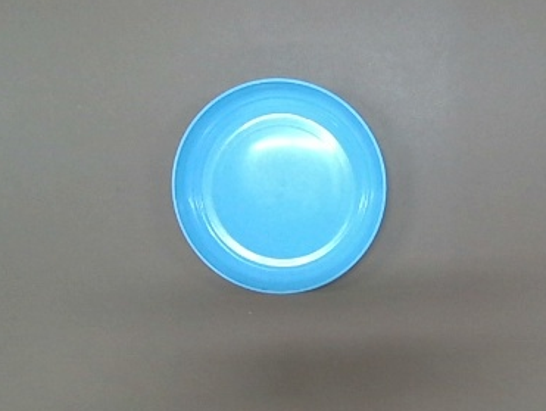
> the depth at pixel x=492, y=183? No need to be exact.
Around 530mm.
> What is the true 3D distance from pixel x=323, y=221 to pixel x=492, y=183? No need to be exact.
Around 167mm.
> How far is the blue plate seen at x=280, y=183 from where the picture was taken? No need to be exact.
Around 550mm.
